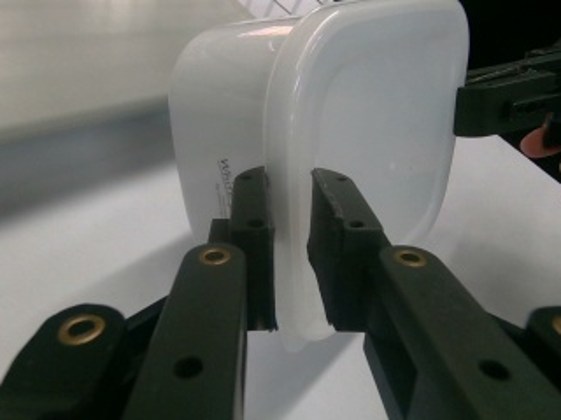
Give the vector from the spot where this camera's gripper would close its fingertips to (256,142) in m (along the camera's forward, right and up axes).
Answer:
(0.002, -0.012, 0.022)

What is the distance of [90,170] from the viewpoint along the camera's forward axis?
20.1 centimetres

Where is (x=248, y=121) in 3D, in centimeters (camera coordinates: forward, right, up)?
(11.4, -1.0, 2.7)

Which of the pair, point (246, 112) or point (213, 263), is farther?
point (246, 112)

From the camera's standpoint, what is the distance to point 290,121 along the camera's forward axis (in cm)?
9.8

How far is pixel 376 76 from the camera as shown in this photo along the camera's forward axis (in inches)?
5.30

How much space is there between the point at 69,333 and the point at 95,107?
183 millimetres

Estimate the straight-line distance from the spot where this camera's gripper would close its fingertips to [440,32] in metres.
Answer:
0.102

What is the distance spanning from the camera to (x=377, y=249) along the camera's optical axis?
8.1cm

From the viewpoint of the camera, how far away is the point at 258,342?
0.183m

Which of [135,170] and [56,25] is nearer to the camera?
[135,170]

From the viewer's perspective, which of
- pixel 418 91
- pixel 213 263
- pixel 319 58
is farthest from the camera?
pixel 418 91

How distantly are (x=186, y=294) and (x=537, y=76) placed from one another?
0.620ft

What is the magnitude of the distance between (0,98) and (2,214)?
6.2 centimetres

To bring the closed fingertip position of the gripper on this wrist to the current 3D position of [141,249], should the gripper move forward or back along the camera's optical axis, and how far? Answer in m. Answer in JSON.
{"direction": "forward", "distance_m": 0.074}

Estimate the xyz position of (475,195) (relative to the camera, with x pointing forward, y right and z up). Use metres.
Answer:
(0.378, 0.190, 0.014)

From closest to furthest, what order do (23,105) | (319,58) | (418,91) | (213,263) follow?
(213,263) → (319,58) → (418,91) → (23,105)

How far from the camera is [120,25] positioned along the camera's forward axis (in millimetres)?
267

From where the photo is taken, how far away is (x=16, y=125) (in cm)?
17.9

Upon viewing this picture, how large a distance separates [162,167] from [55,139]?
2.31 inches

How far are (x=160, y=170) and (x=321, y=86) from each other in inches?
5.64

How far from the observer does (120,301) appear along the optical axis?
16.6 cm

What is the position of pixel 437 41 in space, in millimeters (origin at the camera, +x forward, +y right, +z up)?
(156, 63, 68)

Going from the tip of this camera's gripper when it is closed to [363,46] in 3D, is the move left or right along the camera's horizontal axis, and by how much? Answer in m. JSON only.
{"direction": "right", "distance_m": 0.020}

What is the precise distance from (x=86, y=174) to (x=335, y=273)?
0.546ft

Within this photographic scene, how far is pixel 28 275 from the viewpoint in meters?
0.156

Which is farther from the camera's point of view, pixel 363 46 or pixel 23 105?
pixel 23 105
